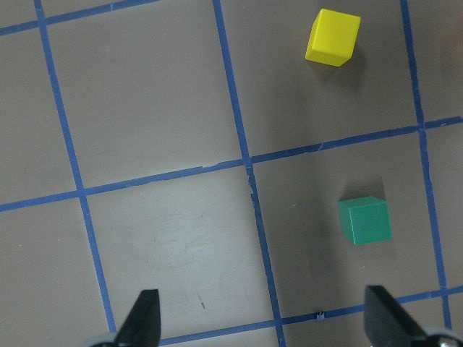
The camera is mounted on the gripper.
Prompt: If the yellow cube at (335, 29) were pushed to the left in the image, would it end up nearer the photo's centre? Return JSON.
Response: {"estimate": "yes"}

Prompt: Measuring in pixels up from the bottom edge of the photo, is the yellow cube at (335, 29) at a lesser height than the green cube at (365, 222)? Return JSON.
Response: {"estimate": "no"}

